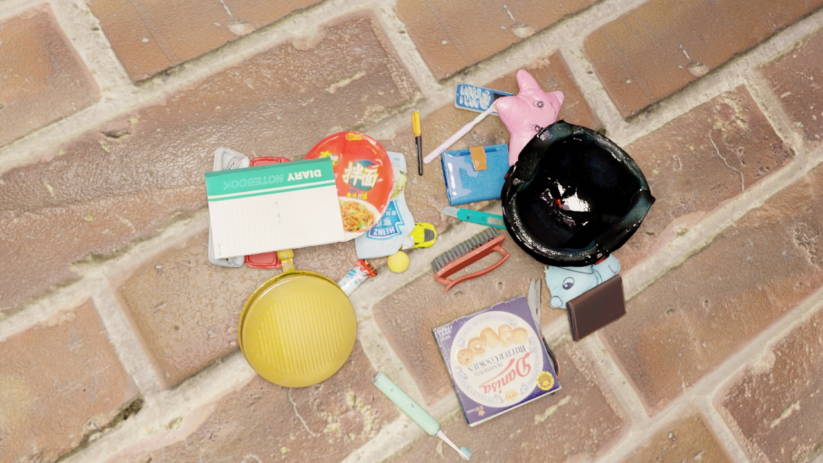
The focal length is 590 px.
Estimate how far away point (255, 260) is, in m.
0.984
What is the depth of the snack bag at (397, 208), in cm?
106.6
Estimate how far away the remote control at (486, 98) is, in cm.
115.7
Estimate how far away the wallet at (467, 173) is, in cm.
112.4
